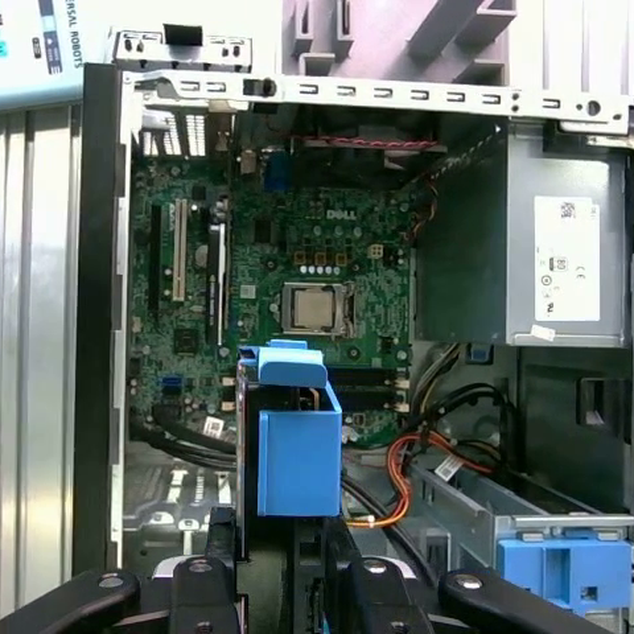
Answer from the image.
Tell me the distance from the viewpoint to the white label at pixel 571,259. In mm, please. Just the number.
326

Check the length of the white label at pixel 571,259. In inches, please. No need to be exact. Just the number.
3

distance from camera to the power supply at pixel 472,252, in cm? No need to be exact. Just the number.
37

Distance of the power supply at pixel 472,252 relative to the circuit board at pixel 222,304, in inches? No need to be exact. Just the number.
7

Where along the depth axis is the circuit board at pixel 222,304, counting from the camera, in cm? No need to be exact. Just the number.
38

